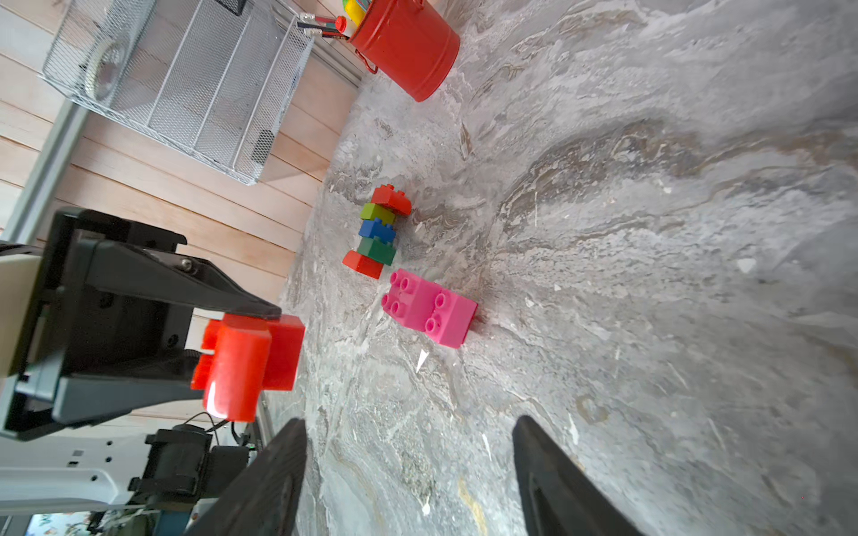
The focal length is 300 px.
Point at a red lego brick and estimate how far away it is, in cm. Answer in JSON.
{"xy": [391, 199], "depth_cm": 34.1}
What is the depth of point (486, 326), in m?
0.216
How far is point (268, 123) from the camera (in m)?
0.616
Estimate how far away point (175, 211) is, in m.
0.620
